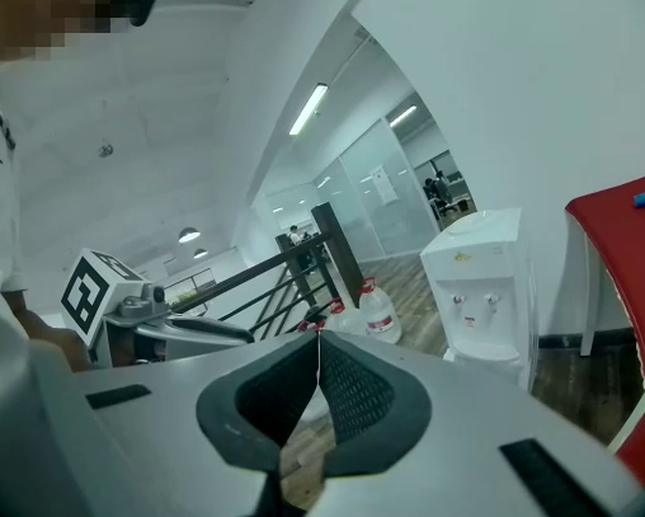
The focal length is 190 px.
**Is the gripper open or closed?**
Closed, with the fingertips touching

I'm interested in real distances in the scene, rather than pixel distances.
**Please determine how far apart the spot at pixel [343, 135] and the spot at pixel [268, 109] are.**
2.08 m

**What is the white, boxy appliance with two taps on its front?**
A water dispenser

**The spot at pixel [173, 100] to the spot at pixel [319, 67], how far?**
2.23 m

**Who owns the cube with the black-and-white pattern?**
Can't tell from the photo

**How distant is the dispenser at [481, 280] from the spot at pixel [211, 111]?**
3.65 m

